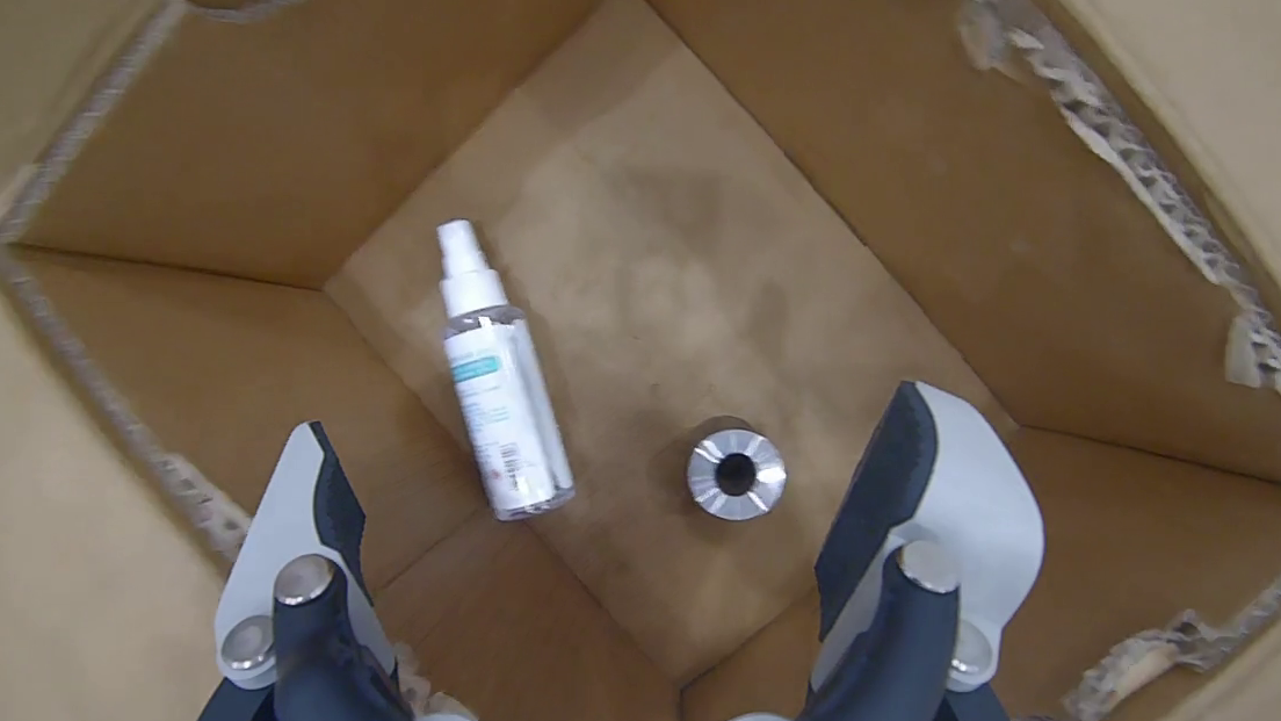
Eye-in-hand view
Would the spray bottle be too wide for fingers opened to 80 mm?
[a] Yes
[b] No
[b]

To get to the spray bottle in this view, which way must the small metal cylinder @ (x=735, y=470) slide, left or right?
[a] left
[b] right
[a]

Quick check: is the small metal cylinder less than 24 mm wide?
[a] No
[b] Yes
[a]

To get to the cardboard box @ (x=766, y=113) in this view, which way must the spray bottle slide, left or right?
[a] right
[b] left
[a]

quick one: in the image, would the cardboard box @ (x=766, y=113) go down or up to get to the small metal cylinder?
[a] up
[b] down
[b]

